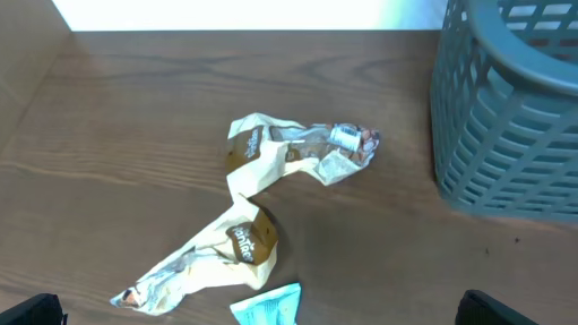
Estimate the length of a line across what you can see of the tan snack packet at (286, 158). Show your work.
Physical span: about 19.3 cm
Edges: (227, 152), (366, 166)
Span in the image = sqrt((366 - 227)^2 + (166 - 152)^2) = 140 px
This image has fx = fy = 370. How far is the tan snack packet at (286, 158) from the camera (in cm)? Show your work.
Depth = focal length * physical span / span in the image = 370 * 19.3 / 140 = 51.0 cm
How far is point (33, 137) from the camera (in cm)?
66.3
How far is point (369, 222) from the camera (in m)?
0.477
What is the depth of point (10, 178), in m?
0.624
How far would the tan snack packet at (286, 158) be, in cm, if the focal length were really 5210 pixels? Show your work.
Depth = focal length * physical span / span in the image = 5210 * 19.3 / 140 = 718.2 cm
